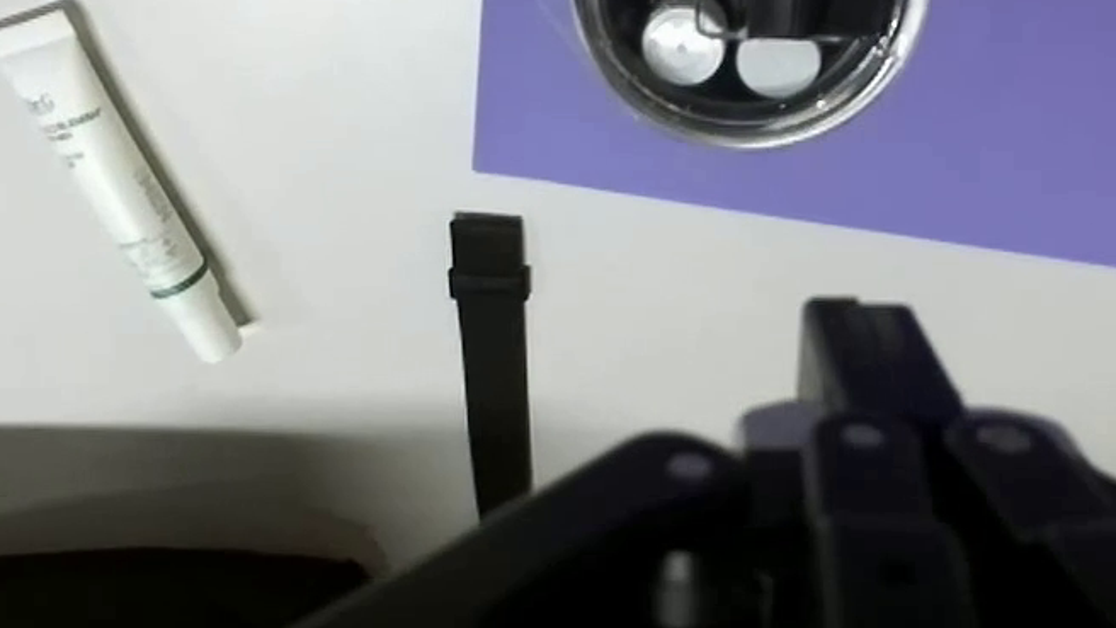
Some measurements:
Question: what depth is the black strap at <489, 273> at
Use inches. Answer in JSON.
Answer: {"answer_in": 18.5}

